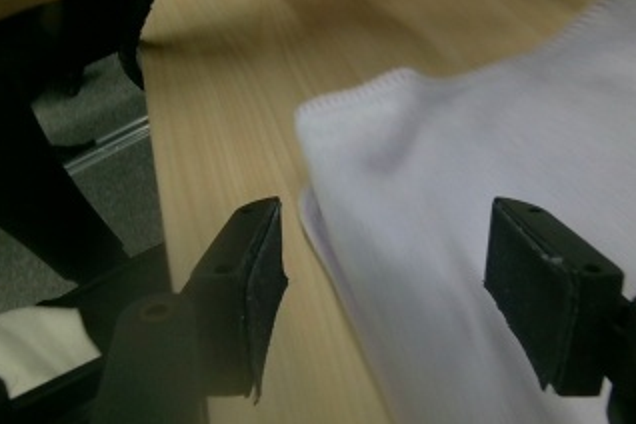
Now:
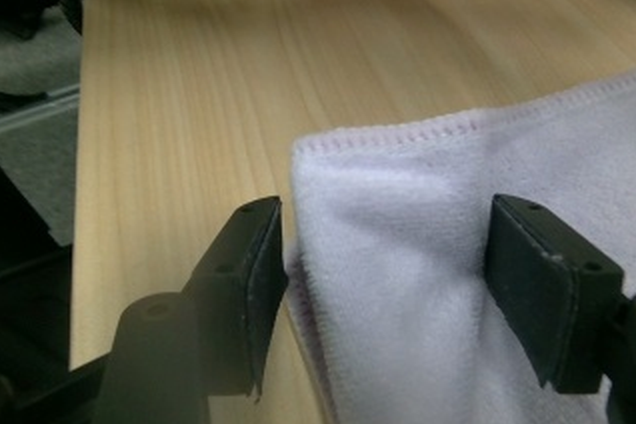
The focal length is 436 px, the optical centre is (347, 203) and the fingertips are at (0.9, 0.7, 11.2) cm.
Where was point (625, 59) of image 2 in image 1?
[539, 36]
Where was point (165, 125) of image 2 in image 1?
[212, 133]
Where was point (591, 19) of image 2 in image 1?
[514, 11]
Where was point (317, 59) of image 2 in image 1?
[313, 72]
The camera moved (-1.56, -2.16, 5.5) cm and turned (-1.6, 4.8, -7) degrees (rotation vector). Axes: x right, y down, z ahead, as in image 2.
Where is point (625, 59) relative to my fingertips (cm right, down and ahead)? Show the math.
In image 1: (539, 36)
Lens distortion: small
With the camera's turn undone = (539, 36) rotated by (1.6, -4.8, 7) degrees = (518, 50)
Shift in x = 518 − 625 = -107 px
Pixels from centre = 518 − 347 = 171 px
Depth = (focal length × move right − pixels from centre × move ahead) ÷ shift = (436 × (-1.56) − 171 × 5.5) ÷ (-107) = (-680.16 − 940.5) ÷ (-107) = -1620.66 ÷ (-107) = 15.1 cm
Right of the camera = (x − centre x) × depth ÷ focal length = (625 − 347) × 15.1 ÷ 436 = 9.6 cm
Down from the camera = (y − centre y) × depth ÷ focal length = (59 − 203) × 15.1 ÷ 436 = -5.0 cm
Offset = (right, down, depth) − fingertips = (9.6, -5.0, 15.1) − (0.9, 0.7, 11.2) = (8.7, -5.7, 3.9) cm
Between the fingers? no
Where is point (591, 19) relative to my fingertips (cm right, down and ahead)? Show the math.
In image 1: (514, 11)
Lens distortion: small
With the camera's turn undone = (514, 11) rotated by (1.6, -4.8, 7) degrees = (497, 22)
Shift in x = 497 − 591 = -94 px
Pixels from centre = 497 − 347 = 150 px
Depth = (focal length × move right − pixels from centre × move ahead) ÷ shift = (436 × (-1.56) − 150 × 5.5) ÷ (-94) = (-680.16 − 825) ÷ (-94) = -1505.16 ÷ (-94) = 16.0 cm
Right of the camera = (x − centre x) × depth ÷ focal length = (591 − 347) × 16.0 ÷ 436 = 9.0 cm
Down from the camera = (y − centre y) × depth ÷ focal length = (19 − 203) × 16.0 ÷ 436 = -6.8 cm
Offset = (right, down, depth) − fingertips = (9.0, -6.8, 16.0) − (0.9, 0.7, 11.2) = (8.1, -7.5, 4.8) cm
Between the fingers? no
